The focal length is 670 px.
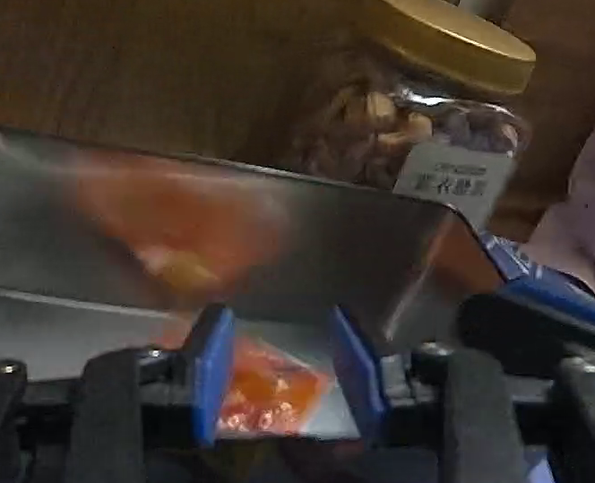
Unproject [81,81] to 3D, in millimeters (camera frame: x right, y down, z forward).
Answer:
(-110, -79, 321)

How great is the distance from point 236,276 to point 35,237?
85mm

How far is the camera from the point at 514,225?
0.466 meters

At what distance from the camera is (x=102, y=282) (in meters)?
0.267

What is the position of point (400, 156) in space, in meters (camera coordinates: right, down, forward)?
(0.045, -0.037, 0.289)

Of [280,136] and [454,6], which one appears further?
[280,136]

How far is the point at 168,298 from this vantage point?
0.914ft

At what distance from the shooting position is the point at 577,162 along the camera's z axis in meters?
0.428

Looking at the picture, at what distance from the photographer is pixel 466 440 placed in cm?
7.8

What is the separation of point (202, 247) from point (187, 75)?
0.376 ft

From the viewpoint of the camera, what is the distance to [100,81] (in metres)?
0.324

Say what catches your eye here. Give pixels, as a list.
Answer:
- single orange-red snack packet (270,387)

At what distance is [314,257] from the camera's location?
0.936 feet

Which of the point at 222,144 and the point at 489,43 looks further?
the point at 222,144

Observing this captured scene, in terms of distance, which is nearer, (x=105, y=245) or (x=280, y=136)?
(x=105, y=245)

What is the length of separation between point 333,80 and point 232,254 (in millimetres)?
104

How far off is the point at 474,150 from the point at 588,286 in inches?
7.73

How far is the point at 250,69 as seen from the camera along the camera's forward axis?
348 millimetres
